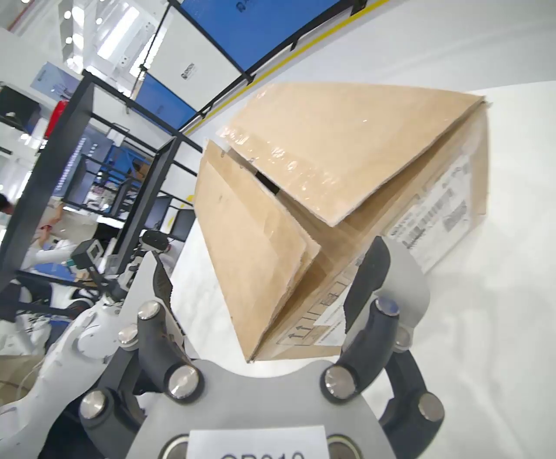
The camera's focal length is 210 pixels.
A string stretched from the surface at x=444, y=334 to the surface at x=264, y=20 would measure 2.74 metres.
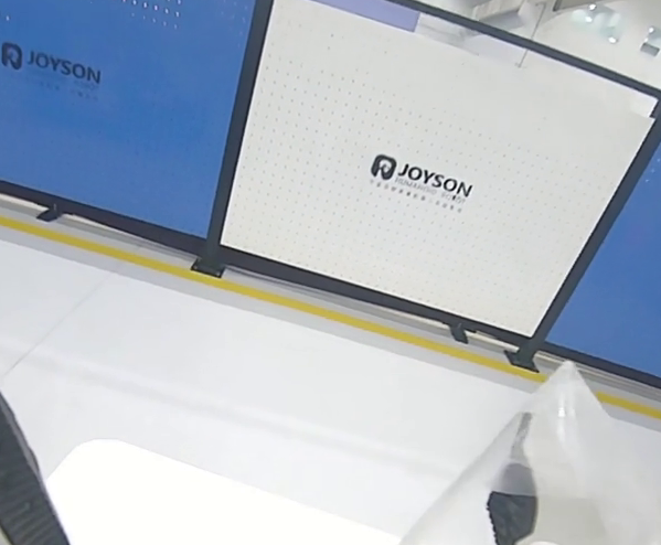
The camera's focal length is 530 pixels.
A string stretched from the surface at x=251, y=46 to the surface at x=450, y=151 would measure 0.82 metres.
